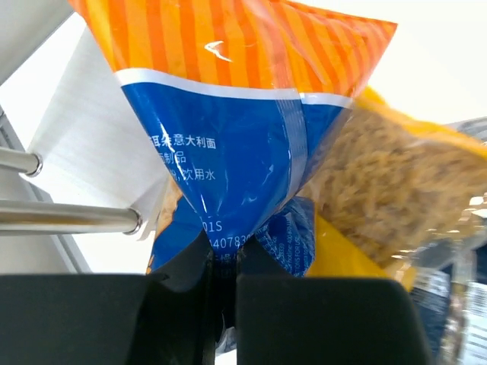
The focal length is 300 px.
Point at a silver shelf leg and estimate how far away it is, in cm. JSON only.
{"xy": [23, 218], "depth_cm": 19.8}
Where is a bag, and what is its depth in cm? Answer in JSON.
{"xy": [237, 87], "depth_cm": 11.1}
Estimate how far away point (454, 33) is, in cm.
33.0
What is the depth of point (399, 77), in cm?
33.9
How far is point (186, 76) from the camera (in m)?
0.105
